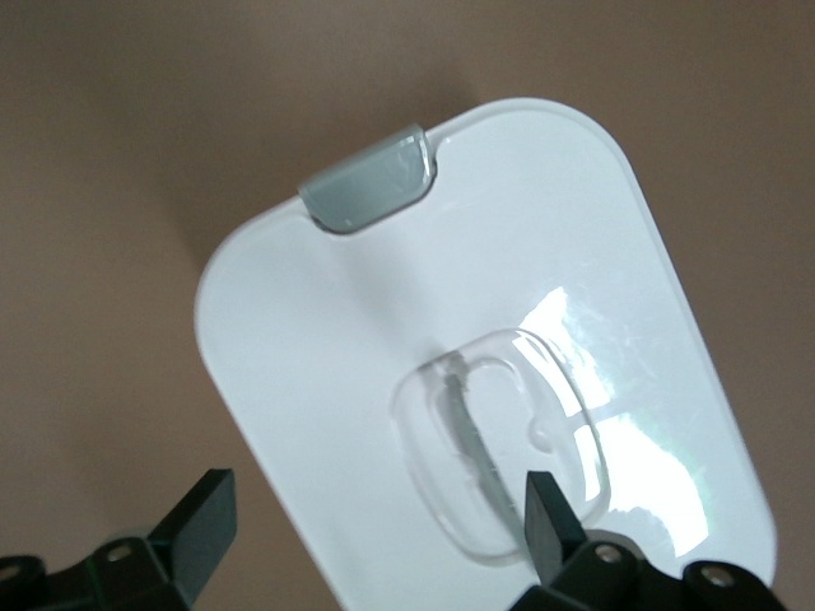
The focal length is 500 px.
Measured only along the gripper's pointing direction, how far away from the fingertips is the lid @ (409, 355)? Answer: 8.9 centimetres
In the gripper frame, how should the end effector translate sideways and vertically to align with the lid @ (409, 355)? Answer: right by 0.9 centimetres / up by 3.2 centimetres
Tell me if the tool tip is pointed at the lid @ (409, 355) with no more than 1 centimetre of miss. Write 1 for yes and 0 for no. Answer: 0
